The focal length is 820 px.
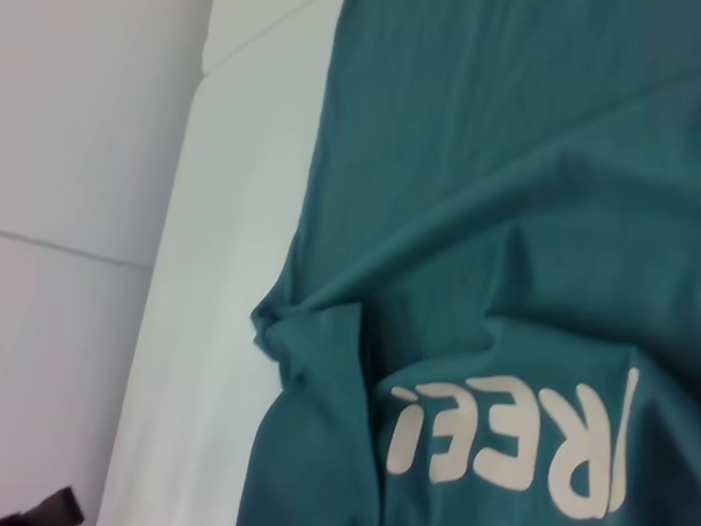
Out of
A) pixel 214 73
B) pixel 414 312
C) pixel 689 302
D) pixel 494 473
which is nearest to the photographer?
pixel 689 302

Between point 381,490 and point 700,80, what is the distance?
0.758 feet

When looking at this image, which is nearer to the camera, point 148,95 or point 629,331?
point 629,331

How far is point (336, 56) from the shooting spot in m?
0.581

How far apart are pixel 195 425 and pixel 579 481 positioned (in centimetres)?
42.5

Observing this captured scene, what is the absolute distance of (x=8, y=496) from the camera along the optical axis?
0.848m

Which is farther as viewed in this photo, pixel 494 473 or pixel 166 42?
pixel 166 42

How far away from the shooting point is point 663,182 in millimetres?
287

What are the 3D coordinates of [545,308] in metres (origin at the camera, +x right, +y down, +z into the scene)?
(0.082, 0.019, 0.341)

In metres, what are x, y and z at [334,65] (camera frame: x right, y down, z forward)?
(-0.011, -0.138, 0.582)

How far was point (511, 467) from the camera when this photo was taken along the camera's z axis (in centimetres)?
33.6

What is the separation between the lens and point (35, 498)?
85.7 cm

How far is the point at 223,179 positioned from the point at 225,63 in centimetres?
14.2

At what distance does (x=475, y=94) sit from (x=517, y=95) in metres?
0.035

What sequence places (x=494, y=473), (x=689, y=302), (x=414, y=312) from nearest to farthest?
(x=689, y=302)
(x=494, y=473)
(x=414, y=312)

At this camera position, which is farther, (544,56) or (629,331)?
(544,56)

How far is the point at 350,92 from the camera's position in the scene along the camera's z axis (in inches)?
21.71

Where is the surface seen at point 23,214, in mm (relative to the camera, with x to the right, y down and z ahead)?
(-330, -48, 860)

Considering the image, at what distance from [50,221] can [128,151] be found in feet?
0.365

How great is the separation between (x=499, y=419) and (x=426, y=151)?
0.170 meters

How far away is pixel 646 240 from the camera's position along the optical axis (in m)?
0.303

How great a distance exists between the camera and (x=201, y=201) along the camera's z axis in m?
0.798

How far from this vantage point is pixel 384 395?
1.342 ft
